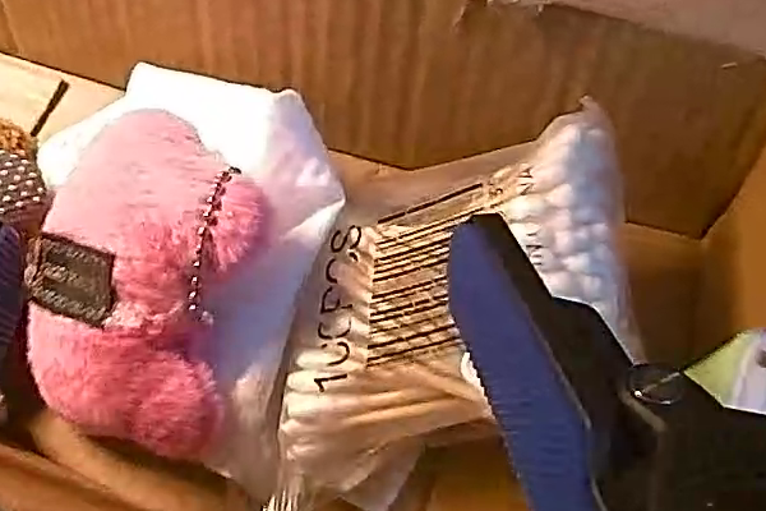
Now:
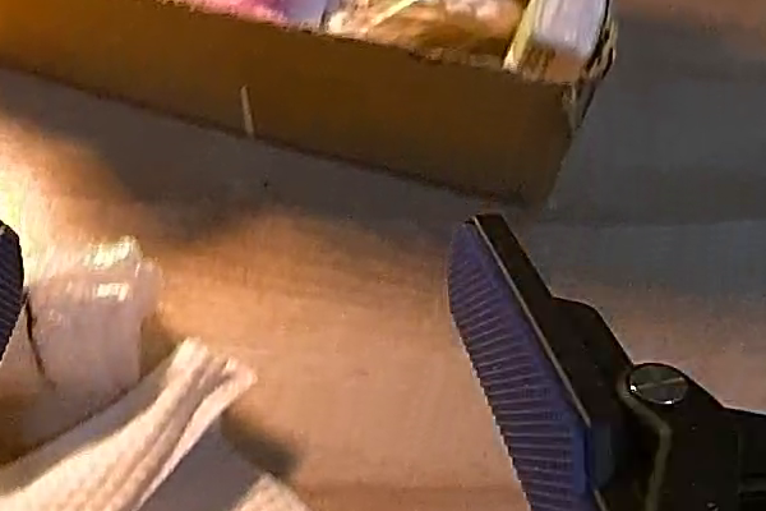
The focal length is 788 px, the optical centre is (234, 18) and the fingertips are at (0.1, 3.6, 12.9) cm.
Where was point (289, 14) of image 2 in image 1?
[216, 368]
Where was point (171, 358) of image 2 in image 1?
out of view
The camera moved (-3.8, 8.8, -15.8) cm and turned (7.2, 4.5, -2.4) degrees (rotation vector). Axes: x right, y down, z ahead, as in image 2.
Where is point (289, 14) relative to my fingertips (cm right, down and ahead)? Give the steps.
In image 1: (216, 368)
Lens distortion: significant, but it mostly cancels in the depth
With the camera's turn undone = (216, 368) rotated by (-7.2, -4.5, 2.4) degrees = (132, 494)
Disparity in y = 494 - 14 = 480 px
Pixels from centre = 494 - 18 = 476 px
Depth = (focal length · move down - pixels from centre · move ahead) / disparity = (788 · 8.8 - 476 · (-15.8)) / 480 = (6934.4 - (-7520.8)) / 480 = 14455.2 / 480 = 30.1 cm
Right of the camera = (x - centre x) · depth / focal length = (289 - 234) · 30.1 / 788 = 2.1 cm
Down from the camera = (y - centre y) · depth / focal length = (14 - 18) · 30.1 / 788 = -0.2 cm
From the fingertips = (right, down, depth) - fingertips = (2.1, -0.2, 30.1) - (0.1, 3.6, 12.9) = (2.0, -3.8, 17.2) cm
Is that point where the fingertips would close? no
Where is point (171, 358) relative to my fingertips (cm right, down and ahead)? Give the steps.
In image 1: out of view, so can't triangulate
Depth by eye ≈ 20.9 cm
Right of the camera ≈ -1.8 cm
Down from the camera ≈ 9.7 cm
From the fingertips = (right, down, depth) - fingertips = (-1.8, 9.7, 20.9) - (0.1, 3.6, 12.9) = (-1.9, 6.1, 8.0) cm
Is that point where the fingertips would close? no
